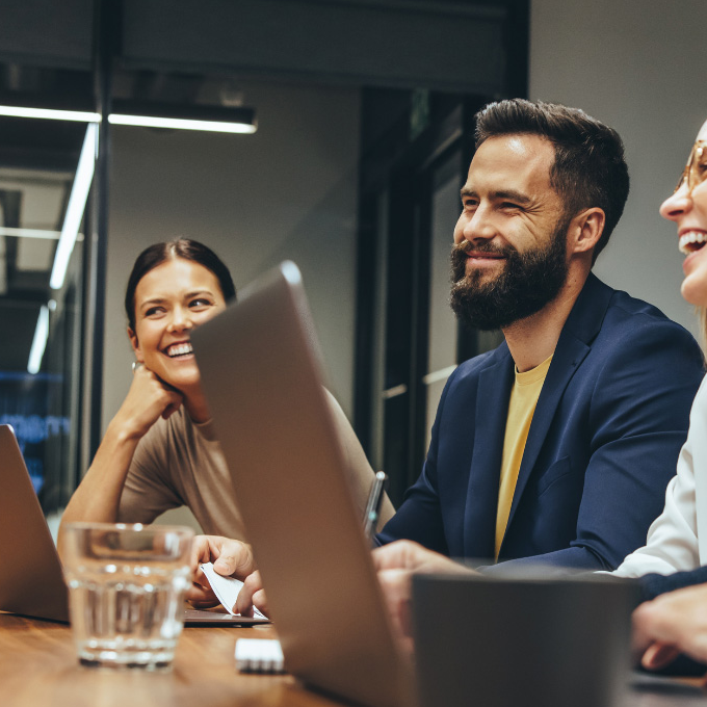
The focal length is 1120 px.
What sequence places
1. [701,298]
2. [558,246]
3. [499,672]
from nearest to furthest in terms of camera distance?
[499,672], [701,298], [558,246]

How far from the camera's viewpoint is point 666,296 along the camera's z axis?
13.6ft

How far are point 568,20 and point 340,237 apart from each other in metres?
1.21

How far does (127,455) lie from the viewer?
2312 mm

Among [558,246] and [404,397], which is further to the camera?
[404,397]

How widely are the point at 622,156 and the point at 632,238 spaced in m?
1.88

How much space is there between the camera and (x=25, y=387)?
152 inches

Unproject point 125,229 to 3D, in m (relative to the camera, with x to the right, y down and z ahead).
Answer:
(-0.79, -0.43, 3.95)

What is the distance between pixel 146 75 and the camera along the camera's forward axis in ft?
13.2

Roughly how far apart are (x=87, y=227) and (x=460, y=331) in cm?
137

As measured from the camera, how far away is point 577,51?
4255 millimetres

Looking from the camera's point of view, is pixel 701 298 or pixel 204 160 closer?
pixel 701 298

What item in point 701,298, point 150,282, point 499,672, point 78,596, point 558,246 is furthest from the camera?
point 150,282

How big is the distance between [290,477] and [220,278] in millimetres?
2151

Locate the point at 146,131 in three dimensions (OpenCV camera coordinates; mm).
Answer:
(-728, -778, 4016)

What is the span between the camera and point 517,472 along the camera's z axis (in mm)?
2047

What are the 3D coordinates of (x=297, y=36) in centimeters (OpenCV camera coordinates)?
(-20, -112, 406)

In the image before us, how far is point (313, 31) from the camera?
407 cm

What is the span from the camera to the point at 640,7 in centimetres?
431

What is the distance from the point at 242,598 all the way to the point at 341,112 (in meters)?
2.99

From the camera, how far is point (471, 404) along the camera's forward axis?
222 cm

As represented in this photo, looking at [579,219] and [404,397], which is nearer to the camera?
[579,219]

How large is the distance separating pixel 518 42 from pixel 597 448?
2.69 meters
